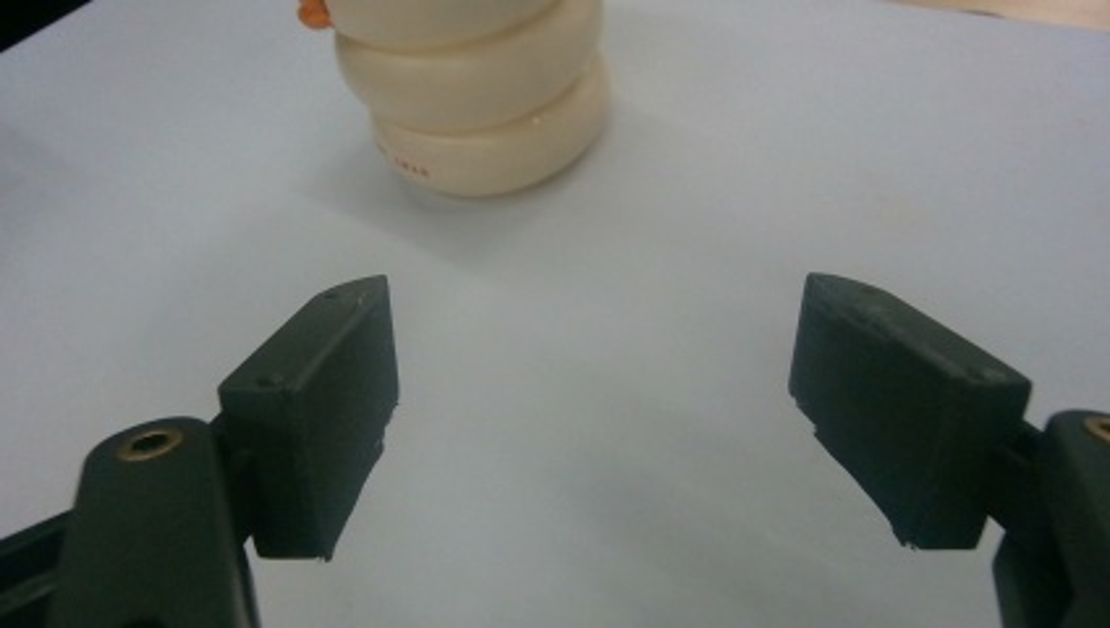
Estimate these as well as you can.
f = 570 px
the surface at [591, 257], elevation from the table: 0.0 centimeters
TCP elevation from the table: 6.4 centimeters
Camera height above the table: 16.1 centimeters
